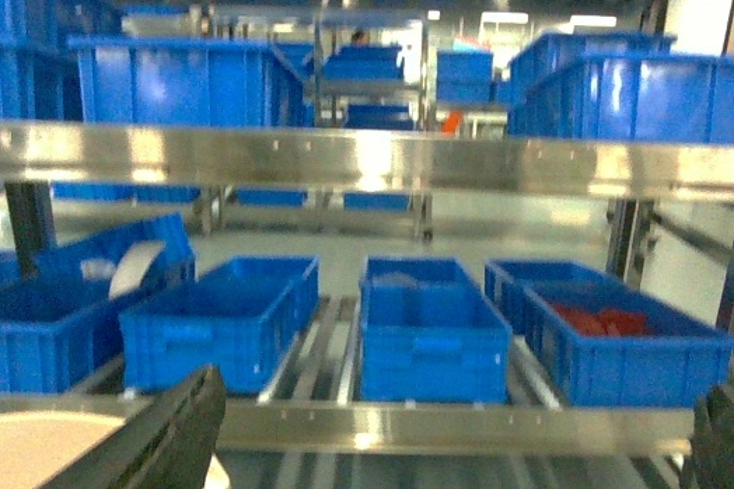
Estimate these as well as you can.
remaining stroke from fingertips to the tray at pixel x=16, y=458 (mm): 145
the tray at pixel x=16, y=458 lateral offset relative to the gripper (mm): left 233
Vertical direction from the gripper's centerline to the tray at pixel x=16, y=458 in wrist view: down
